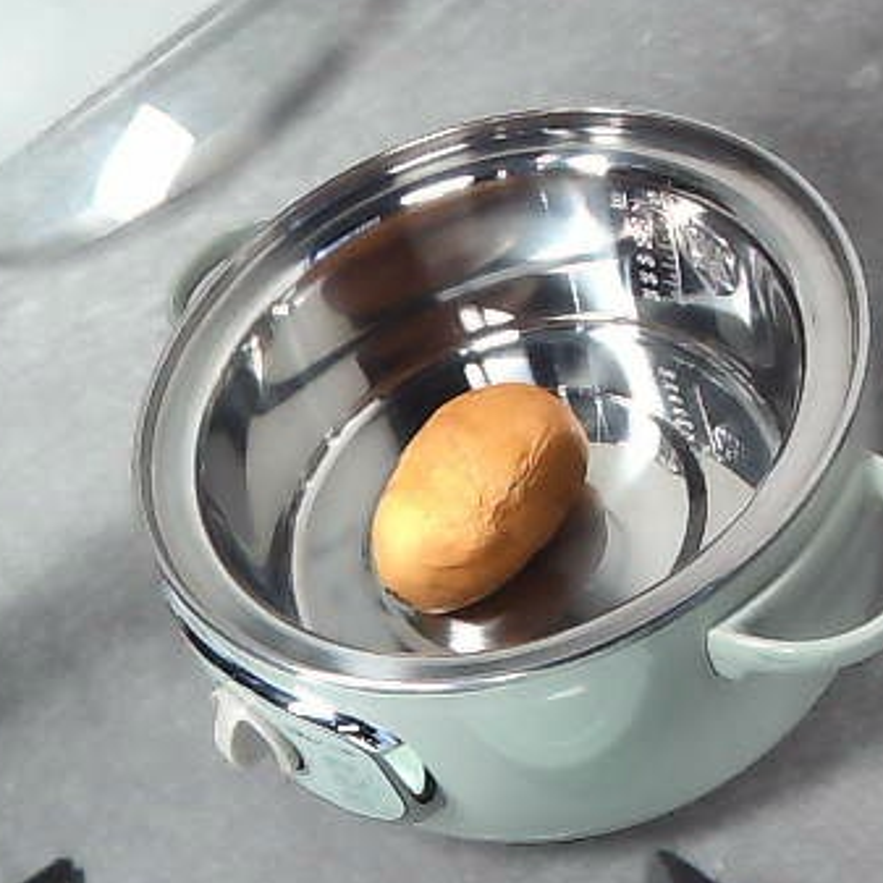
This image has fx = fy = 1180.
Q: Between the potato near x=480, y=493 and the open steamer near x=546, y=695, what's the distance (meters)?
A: about 0.095 m
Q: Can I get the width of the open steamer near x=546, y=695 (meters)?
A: about 0.219 m
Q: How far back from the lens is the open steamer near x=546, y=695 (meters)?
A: about 0.332 m
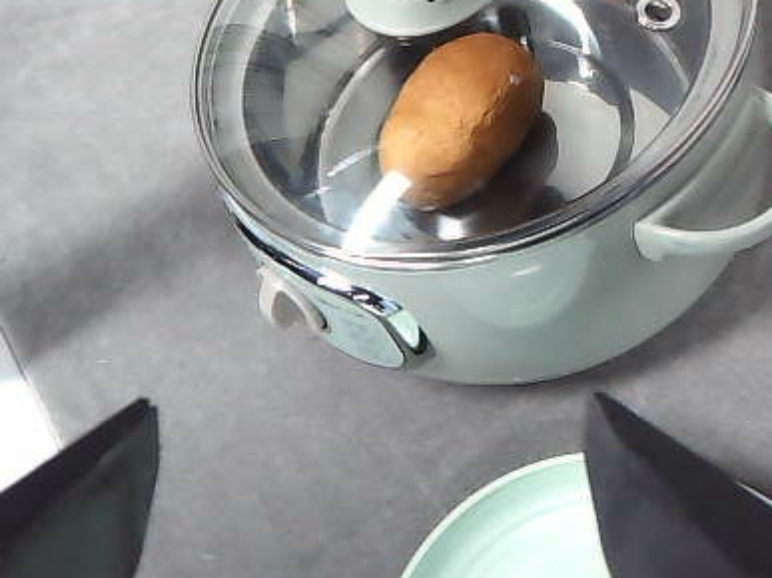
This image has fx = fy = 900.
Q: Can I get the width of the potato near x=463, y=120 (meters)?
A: about 0.057 m
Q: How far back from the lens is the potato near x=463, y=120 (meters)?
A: about 0.402 m
